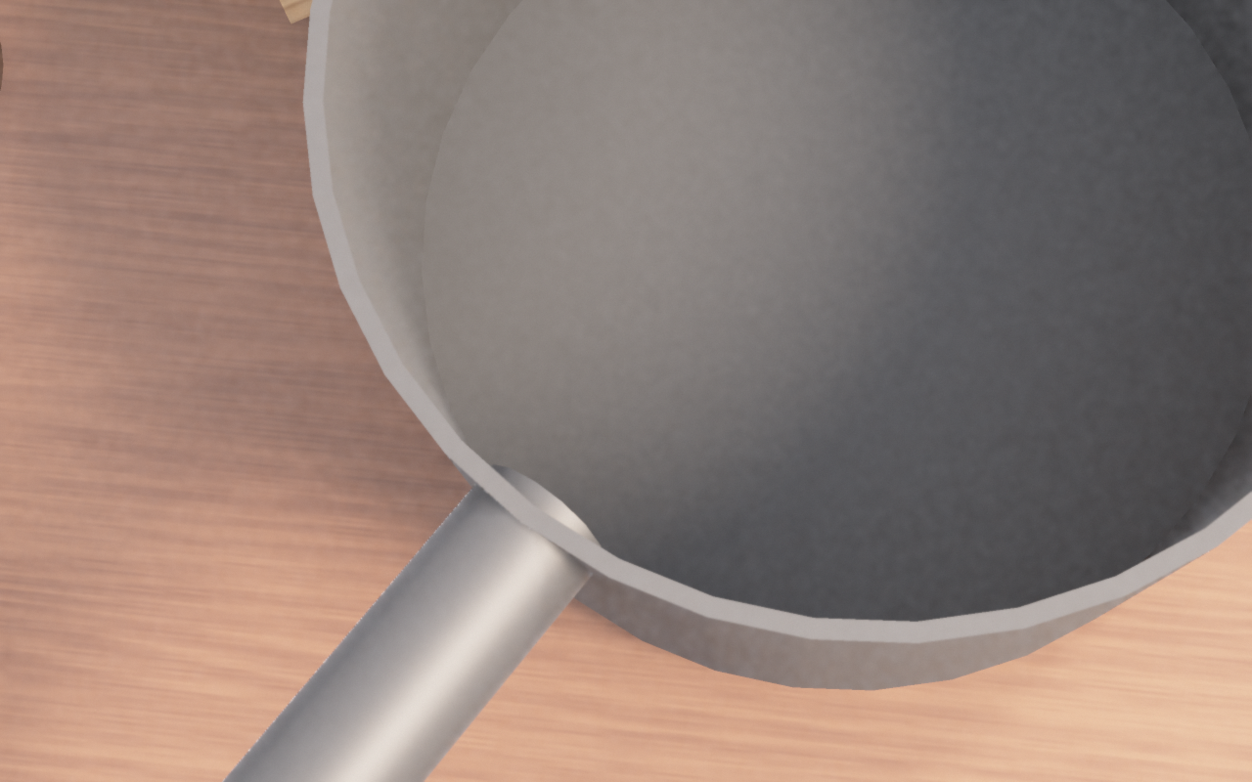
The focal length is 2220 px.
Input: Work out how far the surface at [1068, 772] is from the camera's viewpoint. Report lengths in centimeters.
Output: Somewhere near 39.7 cm.
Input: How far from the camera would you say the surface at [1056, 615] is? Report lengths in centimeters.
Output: The camera is 30.9 cm from the surface at [1056, 615].
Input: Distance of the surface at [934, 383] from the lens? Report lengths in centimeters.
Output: Estimated at 41.0 cm.
